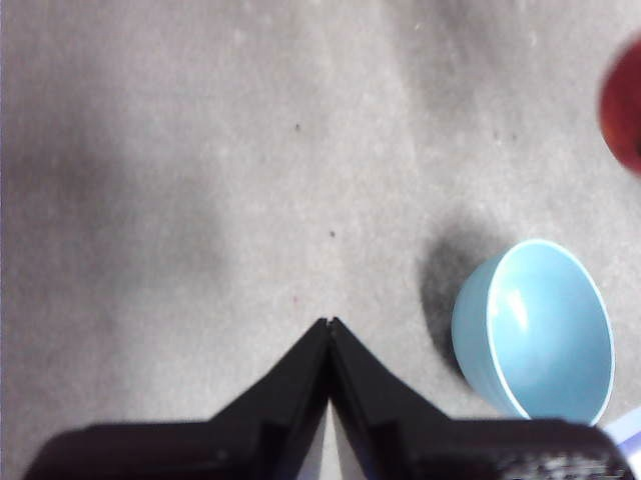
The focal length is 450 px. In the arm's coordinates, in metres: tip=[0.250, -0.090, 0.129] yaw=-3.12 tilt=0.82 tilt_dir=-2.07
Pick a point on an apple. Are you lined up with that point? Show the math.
Apple: at (625, 105)
Going straight down, the gripper lands at: (219, 359)
Offset right in the picture ≈ 0.154 m
Offset up in the picture ≈ 0.116 m
Picture right, in the arm's axes = (cos(yaw), sin(yaw)) = (cos(-3.12), sin(-3.12)) = (-1.000, -0.022)
Picture up, in the arm's axes = (-sin(yaw), cos(yaw)) = (0.022, -1.000)
Move = offset right × picture right + offset up × picture up = 0.154 × (-1.000, -0.022) + 0.116 × (0.022, -1.000) = (-0.151, -0.119) m
Goal = tip + move = (0.250, -0.090) + (-0.151, -0.119) = (0.099, -0.209) m
Distance to move = √((-0.151)² + (-0.119)²) = 0.192 m
Lined up (within 0.02 m)? 0.192 ≥ 0.02, so no
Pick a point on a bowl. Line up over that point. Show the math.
Bowl: at (535, 336)
Going straight down, the gripper lands at: (219, 359)
Offset right in the picture ≈ 0.235 m
Offset up in the picture ≈ 0.023 m
Picture right, in the arm's axes = (cos(yaw), sin(yaw)) = (cos(-3.12), sin(-3.12)) = (-1.000, -0.022)
Picture up, in the arm's axes = (-sin(yaw), cos(yaw)) = (0.022, -1.000)
Move = offset right × picture right + offset up × picture up = 0.235 × (-1.000, -0.022) + 0.023 × (0.022, -1.000) = (-0.234, -0.028) m
Goal = tip + move = (0.250, -0.090) + (-0.234, -0.028) = (0.016, -0.118) m
Distance to move = √((-0.234)² + (-0.028)²) = 0.236 m
Already lined up (within 0.02 m)? 0.236 ≥ 0.02, so no
